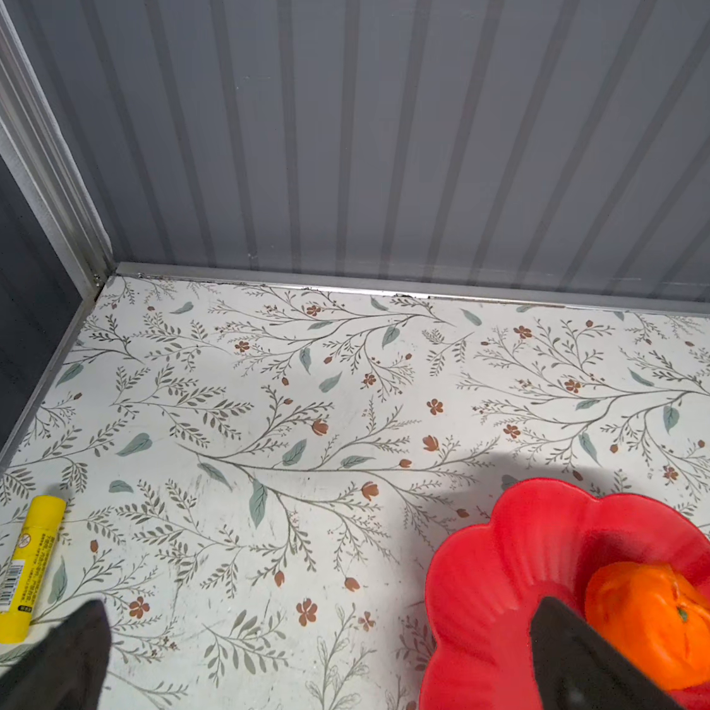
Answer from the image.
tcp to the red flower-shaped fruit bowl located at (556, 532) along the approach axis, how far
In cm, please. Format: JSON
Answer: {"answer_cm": 17.8}
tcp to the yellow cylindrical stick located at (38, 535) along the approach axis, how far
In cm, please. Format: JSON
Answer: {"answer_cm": 18.6}
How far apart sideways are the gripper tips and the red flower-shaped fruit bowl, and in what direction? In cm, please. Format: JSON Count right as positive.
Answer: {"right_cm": 18.4}
